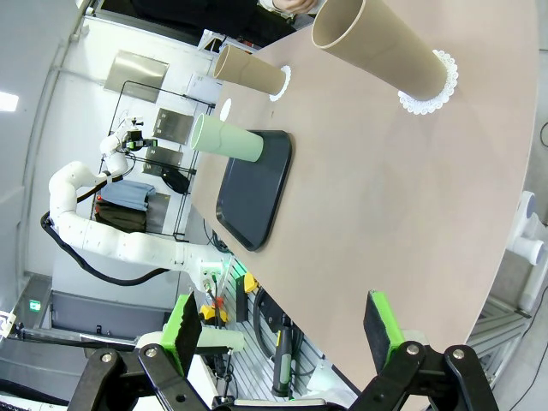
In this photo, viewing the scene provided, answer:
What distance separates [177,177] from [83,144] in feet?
4.829

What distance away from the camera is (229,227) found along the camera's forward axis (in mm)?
792

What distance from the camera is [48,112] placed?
3264 millimetres

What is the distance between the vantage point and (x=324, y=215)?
19.19 inches

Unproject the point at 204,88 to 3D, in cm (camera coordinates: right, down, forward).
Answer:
(-101.7, -179.4, 408.6)

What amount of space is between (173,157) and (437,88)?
170.73 inches

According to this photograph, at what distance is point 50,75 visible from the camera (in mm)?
2875

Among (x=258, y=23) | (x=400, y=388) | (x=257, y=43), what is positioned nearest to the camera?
(x=400, y=388)

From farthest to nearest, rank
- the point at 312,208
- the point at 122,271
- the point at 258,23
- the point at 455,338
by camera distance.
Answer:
the point at 122,271 → the point at 258,23 → the point at 312,208 → the point at 455,338

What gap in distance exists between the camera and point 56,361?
2.682 meters

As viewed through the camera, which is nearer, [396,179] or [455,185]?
[455,185]

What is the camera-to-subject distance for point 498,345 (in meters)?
0.726

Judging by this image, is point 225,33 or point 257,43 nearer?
point 225,33

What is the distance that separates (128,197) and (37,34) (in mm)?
2545

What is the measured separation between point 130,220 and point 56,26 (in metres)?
2.820

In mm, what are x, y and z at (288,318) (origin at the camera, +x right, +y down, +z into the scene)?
(30, 252, 719)

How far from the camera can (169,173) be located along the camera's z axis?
165.17 inches

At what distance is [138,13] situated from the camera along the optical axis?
203.7 centimetres

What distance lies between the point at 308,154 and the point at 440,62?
29.4 centimetres

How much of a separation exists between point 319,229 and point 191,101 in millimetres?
4231

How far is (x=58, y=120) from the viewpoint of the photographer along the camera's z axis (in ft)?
11.057

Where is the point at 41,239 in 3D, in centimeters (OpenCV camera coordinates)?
(-344.7, 36.2, 363.3)
